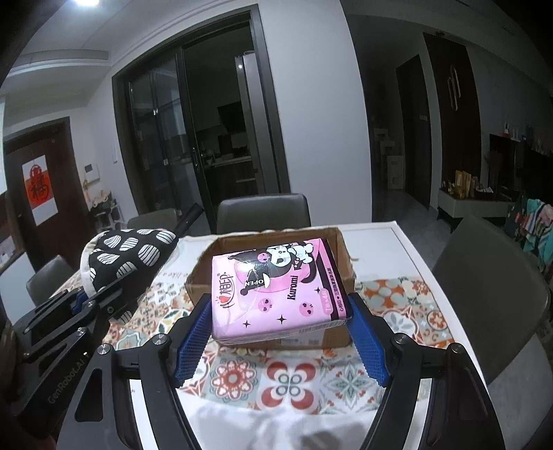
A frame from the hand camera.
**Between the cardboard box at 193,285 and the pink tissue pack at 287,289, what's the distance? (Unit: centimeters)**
~21.4 cm

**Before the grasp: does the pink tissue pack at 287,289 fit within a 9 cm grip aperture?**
yes

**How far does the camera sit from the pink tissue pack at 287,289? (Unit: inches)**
~4.0 in

